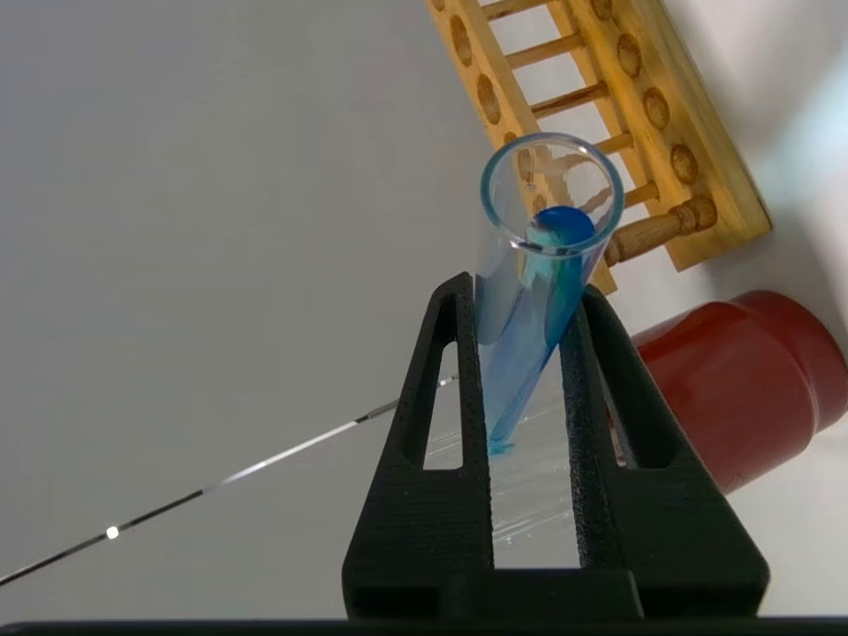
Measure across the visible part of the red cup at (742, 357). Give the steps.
Real size ≈ 7.2 cm
Endpoints: (711, 303), (797, 453)
Apparent size = √((797 − 711)² + (453 − 303)²) = 173 px
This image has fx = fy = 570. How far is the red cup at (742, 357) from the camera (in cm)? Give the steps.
Depth = focal length × real size ÷ apparent size = 570 × 7.2 ÷ 173 = 23.7 cm
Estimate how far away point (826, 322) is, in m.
0.240
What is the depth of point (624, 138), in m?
0.291
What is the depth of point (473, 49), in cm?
24.5
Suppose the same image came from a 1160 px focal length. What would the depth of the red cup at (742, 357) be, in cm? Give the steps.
Depth = focal length × real size ÷ apparent size = 1160 × 7.2 ÷ 173 = 48.3 cm
